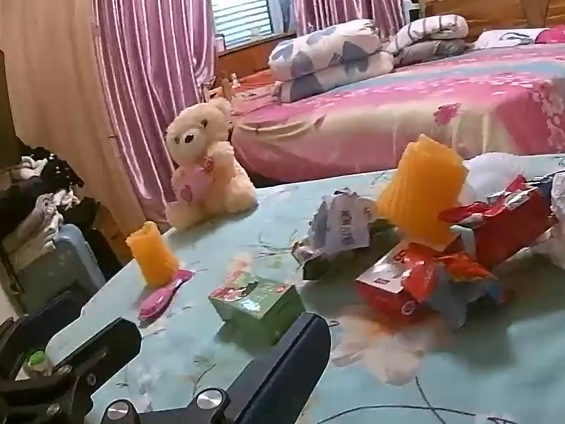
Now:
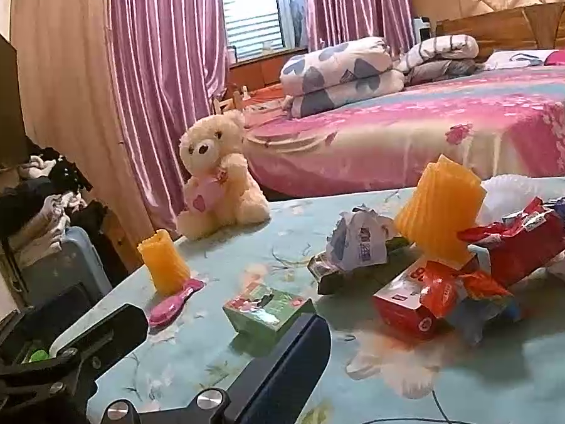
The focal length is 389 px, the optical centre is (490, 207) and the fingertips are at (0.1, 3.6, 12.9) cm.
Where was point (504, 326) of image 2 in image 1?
[489, 308]
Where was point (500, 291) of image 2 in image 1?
[481, 273]
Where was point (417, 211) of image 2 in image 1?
[398, 192]
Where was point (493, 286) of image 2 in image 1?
[474, 267]
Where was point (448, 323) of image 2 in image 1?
[430, 307]
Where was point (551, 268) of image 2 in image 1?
[536, 248]
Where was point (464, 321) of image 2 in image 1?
[447, 304]
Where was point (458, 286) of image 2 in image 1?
[439, 268]
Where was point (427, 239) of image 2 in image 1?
[409, 220]
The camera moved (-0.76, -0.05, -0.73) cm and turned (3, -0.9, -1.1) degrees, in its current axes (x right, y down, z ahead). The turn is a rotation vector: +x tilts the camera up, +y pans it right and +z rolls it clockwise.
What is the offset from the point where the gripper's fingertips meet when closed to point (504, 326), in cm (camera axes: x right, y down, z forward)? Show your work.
Same point in image 1: (489, 308)
Lens distortion: too large to triangulate
Estimated depth ≈ 24.6 cm
Right of the camera ≈ 0.9 cm
Down from the camera ≈ 7.7 cm
From the fingertips = (right, down, depth) − fingertips = (0.9, 7.7, 24.6) − (0.1, 3.6, 12.9) = (0.8, 4.1, 11.7) cm
Is that point where the fingertips would close? no
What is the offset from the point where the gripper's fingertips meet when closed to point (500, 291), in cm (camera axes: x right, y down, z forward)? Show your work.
Same point in image 1: (481, 273)
Lens distortion: small
Corrected for the turn = (481, 273) rotated by (-3, 0.9, 1.1) degrees = (486, 294)
Disparity in x = 486 − 500 = -14 px
Pixels from centre = 486 − 490 = -4 px
Depth = (focal length × move right − pixels from centre × move ahead) ÷ disparity = (389 × (-0.76) − (-4) × (-0.73)) ÷ (-14) = (-295.64 − 2.92) ÷ (-14) = -298.56 ÷ (-14) = 21.3 cm
Right of the camera = (x − centre x) × depth ÷ focal length = (500 − 490) × 21.3 ÷ 389 = 0.5 cm
Down from the camera = (y − centre y) × depth ÷ focal length = (291 − 207) × 21.3 ÷ 389 = 4.6 cm
From the fingertips = (right, down, depth) − fingertips = (0.5, 4.6, 21.3) − (0.1, 3.6, 12.9) = (0.4, 1.0, 8.4) cm
Is that point where the fingertips would close? no
